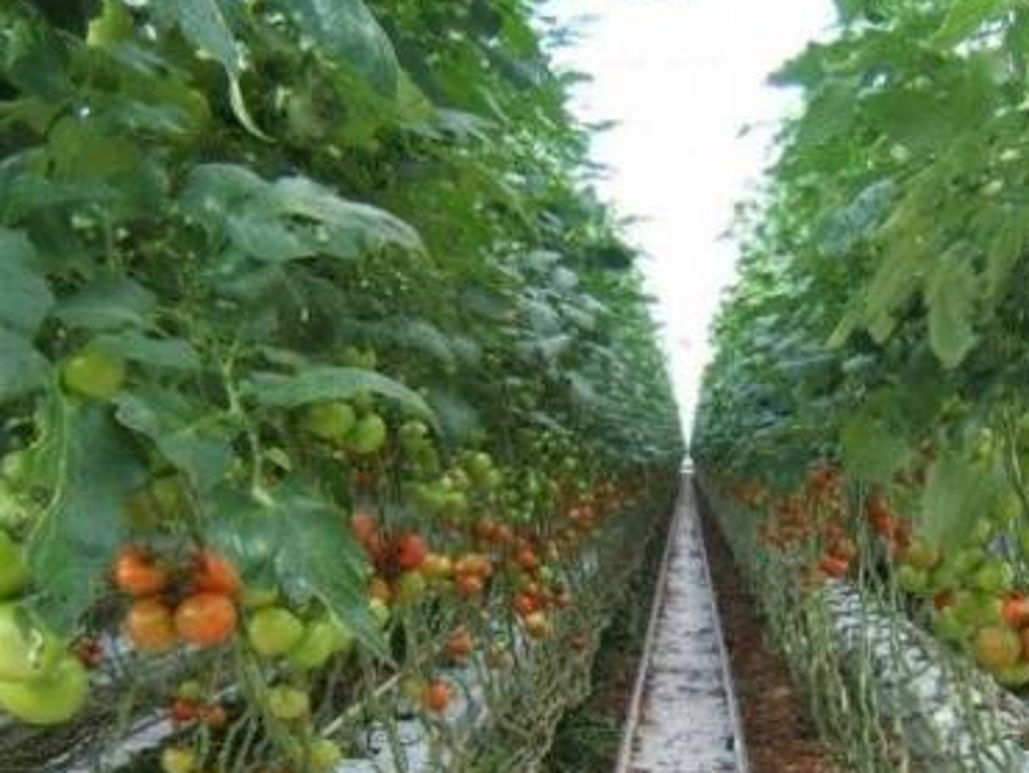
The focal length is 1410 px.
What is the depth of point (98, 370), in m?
1.085
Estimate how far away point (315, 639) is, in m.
1.461
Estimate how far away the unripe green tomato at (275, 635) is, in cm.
142.3
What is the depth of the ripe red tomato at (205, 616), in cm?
133.7
